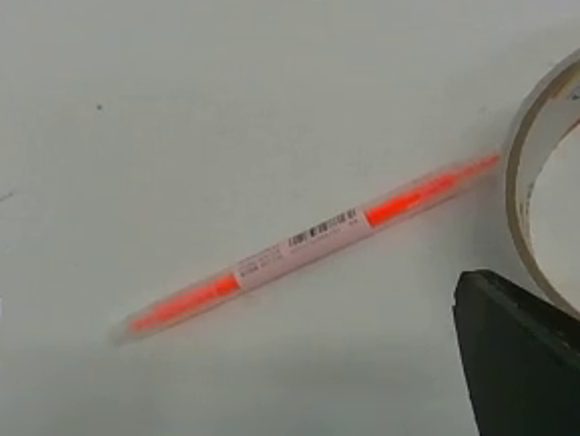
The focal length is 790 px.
the orange pen at column 308, row 248 observed depth: 257 millimeters
Euclidean the spot at column 33, row 362–the orange pen at column 308, row 248: 116 millimeters
depth of the spot at column 33, row 362: 291 millimeters
